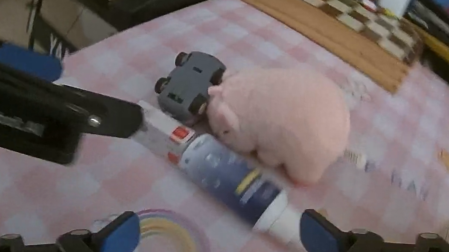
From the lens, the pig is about 8.6 inches away.
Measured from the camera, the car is 9.7 inches away.
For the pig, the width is 4.1 inches.
